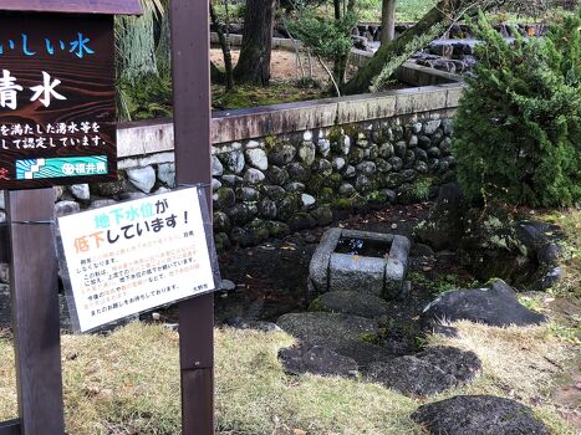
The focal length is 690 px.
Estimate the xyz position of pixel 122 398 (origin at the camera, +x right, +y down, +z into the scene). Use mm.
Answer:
(-808, 870, 3290)

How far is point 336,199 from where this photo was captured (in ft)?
25.3

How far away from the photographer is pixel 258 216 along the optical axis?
7087 millimetres

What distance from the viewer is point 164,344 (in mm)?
3904

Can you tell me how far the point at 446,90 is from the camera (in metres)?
8.47

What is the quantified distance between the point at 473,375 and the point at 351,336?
1122 millimetres

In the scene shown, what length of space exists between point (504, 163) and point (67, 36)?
185 inches

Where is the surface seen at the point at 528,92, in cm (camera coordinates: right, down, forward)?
(194, -102, 570)

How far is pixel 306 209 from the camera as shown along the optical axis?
7.44m

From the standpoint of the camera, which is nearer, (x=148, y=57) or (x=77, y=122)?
(x=77, y=122)

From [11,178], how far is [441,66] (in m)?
12.1

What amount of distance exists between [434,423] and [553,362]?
109 centimetres

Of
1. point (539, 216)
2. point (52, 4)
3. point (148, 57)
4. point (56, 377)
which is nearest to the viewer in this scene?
point (52, 4)

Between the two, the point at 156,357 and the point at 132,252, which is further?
the point at 156,357

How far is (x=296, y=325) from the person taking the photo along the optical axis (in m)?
4.70

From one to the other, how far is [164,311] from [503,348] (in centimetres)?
264

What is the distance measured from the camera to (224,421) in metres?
3.14

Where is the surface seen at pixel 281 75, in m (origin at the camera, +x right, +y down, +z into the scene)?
(-0.15, -2.35, 11.32)

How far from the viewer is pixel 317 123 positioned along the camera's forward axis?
7.36 meters

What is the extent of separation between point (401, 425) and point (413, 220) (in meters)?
4.87

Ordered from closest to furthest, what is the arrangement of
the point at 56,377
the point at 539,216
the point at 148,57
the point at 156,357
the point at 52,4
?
1. the point at 52,4
2. the point at 56,377
3. the point at 156,357
4. the point at 539,216
5. the point at 148,57

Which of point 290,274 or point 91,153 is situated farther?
point 290,274

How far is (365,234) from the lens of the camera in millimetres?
6352
